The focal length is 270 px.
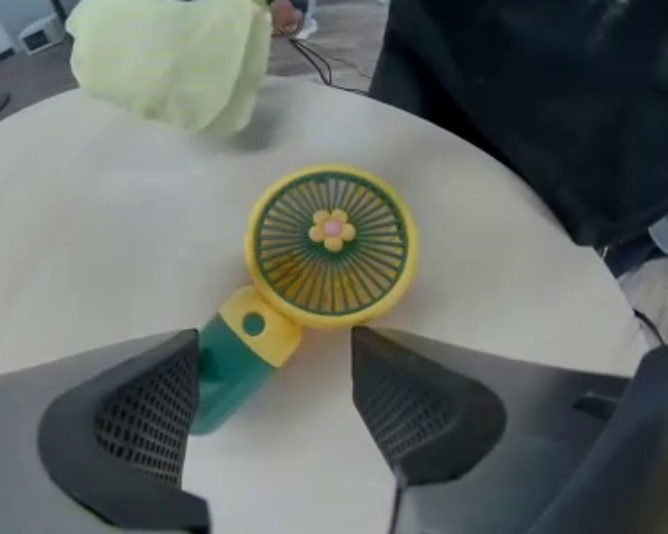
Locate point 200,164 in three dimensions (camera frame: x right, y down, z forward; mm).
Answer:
(-87, -65, 153)

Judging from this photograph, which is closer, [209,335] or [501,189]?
[209,335]

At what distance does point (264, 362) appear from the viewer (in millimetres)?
99

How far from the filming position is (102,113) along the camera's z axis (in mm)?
151

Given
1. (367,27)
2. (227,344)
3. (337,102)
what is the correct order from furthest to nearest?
(367,27), (337,102), (227,344)

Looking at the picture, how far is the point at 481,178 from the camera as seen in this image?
19.4cm

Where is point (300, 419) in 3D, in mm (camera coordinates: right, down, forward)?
(-13, 72, 123)

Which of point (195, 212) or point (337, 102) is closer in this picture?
point (195, 212)

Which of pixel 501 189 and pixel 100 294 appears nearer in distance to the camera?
pixel 100 294

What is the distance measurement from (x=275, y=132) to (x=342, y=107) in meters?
0.062

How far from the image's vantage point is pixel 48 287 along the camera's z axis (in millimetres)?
108

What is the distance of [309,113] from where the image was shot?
0.602ft

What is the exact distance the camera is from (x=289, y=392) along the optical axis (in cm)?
12.6

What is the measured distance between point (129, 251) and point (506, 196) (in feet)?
0.861

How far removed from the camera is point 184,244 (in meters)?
0.136

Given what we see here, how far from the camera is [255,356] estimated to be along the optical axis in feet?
0.319

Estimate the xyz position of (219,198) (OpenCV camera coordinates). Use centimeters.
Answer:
(-6.8, -4.0, 14.9)

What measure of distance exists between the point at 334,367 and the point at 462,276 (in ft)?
0.302

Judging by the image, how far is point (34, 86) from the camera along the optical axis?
3.247 ft

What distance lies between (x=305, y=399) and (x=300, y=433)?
0.052 ft

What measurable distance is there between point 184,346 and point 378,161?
0.162 metres

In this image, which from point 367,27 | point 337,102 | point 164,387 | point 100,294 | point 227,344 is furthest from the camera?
point 367,27

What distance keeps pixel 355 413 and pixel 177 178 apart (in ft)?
0.552
